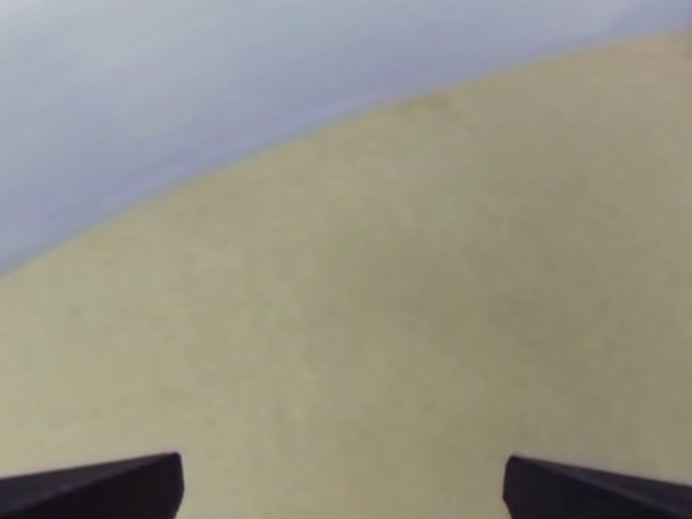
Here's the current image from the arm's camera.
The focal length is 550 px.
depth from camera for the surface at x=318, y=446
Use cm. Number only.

26.8

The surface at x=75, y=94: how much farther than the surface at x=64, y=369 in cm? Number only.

7.2

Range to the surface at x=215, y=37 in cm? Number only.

40.5

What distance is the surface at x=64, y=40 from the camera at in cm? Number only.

34.7

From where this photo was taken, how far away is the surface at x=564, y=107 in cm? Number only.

40.3

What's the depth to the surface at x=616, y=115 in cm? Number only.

39.6

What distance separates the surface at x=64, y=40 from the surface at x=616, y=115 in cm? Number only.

42.9

